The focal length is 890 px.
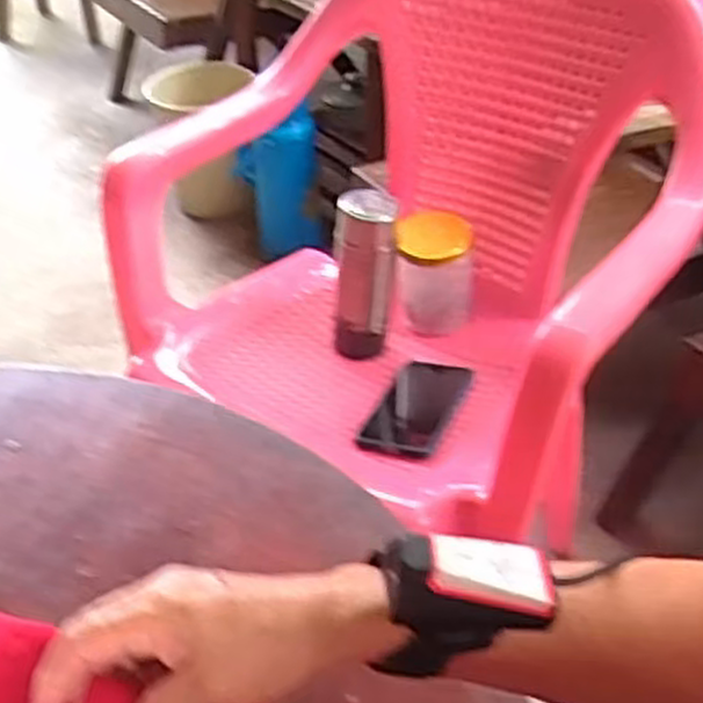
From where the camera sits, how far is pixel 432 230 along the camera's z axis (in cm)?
96.6

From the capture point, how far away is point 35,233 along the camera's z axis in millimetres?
1703

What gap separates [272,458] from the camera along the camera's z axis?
24.37 inches

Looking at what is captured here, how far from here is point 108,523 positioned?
1.886ft

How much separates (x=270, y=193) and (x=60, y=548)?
1178 mm

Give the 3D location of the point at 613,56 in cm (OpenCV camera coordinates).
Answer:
(25.0, -28.2, 86.8)

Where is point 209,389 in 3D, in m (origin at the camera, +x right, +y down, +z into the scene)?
(-0.144, 0.038, 0.896)

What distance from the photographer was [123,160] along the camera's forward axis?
909 millimetres

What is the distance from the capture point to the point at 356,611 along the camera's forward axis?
1.270 feet

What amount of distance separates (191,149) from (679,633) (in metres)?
0.713

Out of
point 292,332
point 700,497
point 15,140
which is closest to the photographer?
point 292,332

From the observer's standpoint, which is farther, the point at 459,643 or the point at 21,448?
the point at 21,448

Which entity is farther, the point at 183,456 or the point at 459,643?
the point at 183,456

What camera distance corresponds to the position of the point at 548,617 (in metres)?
0.363

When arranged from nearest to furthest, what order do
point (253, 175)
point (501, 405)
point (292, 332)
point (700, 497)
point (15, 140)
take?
point (501, 405)
point (292, 332)
point (700, 497)
point (253, 175)
point (15, 140)

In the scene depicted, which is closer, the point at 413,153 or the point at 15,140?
the point at 413,153

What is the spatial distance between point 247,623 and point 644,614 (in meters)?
0.171

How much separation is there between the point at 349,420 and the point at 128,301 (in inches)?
10.77

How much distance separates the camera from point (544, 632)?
1.226ft

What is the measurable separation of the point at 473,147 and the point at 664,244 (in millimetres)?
320

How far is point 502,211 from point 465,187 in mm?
55

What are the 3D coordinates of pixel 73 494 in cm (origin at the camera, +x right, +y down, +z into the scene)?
(-18.8, 9.7, 59.4)

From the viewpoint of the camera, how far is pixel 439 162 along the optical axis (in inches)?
40.13
